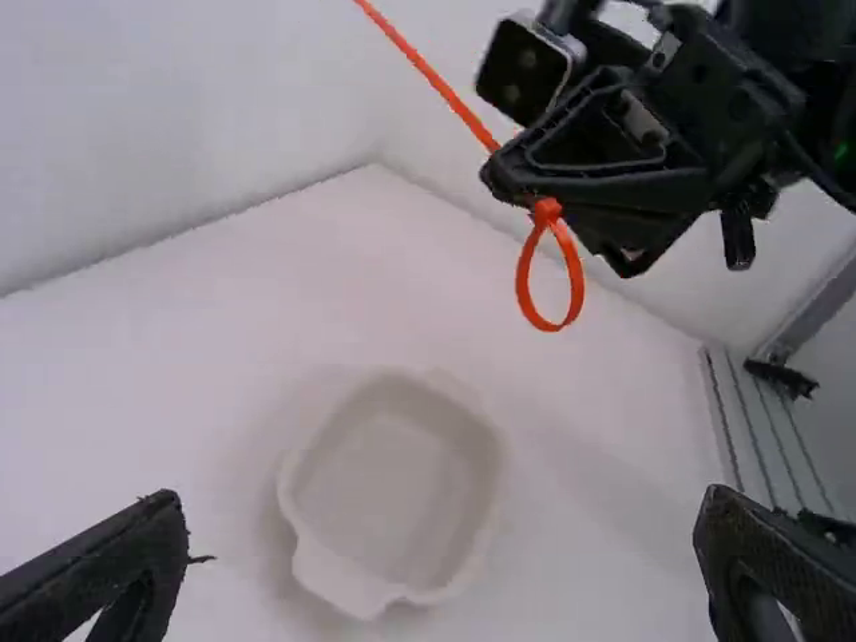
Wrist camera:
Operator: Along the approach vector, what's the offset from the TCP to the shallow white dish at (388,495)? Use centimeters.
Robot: roughly 23.2 cm
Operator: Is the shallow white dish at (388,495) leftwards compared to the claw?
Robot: yes
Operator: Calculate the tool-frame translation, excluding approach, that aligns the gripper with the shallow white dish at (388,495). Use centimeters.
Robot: 4.0 cm left and 22.0 cm down
